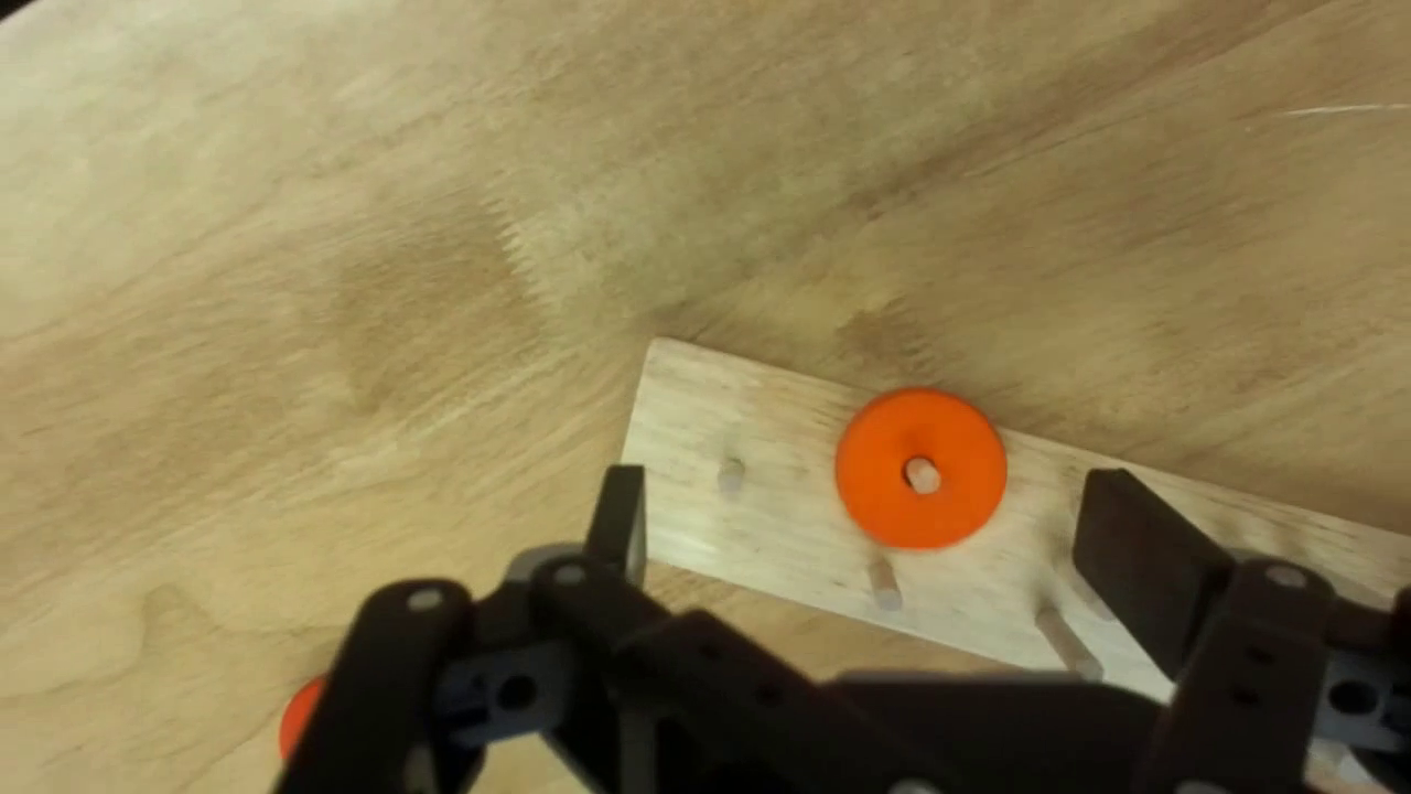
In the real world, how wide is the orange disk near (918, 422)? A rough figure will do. 4 cm
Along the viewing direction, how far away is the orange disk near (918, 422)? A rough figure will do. 19 cm
